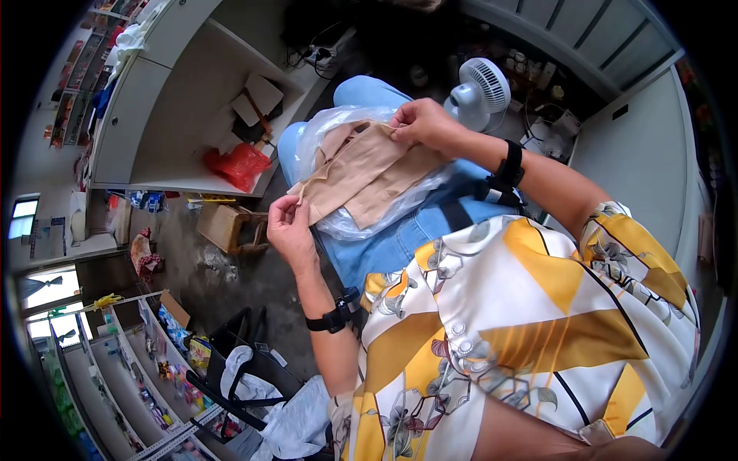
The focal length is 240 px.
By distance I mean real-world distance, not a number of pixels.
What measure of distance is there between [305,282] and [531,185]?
35.5 centimetres

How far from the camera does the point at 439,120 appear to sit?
0.944ft

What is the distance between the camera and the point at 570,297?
144mm

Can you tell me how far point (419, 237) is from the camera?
322 mm

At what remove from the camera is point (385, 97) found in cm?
39.1

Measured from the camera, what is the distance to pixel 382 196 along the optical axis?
40.3 cm

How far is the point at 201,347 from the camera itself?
144.6 centimetres

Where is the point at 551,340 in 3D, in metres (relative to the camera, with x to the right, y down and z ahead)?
(0.144, 0.082, 0.135)

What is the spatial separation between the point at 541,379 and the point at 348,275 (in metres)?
0.355

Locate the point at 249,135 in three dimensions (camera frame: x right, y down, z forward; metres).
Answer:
(-0.661, -0.550, 1.081)

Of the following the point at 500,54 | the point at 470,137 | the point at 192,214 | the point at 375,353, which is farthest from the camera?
the point at 192,214

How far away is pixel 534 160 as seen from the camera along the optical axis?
24.3cm

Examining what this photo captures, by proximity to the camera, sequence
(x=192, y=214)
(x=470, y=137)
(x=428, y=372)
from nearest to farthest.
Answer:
(x=428, y=372), (x=470, y=137), (x=192, y=214)

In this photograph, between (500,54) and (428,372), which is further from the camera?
(500,54)

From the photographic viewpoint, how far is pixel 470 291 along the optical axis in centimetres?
22.6

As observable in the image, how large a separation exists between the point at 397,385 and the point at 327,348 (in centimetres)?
17.6

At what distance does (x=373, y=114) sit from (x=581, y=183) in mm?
323

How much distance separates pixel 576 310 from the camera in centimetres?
13.6

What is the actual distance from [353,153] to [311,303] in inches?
9.97

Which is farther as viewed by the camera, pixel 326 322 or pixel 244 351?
pixel 244 351

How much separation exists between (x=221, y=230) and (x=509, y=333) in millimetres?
1142

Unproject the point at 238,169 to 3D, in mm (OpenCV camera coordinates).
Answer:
(-652, -331, 995)

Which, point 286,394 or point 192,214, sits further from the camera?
point 192,214
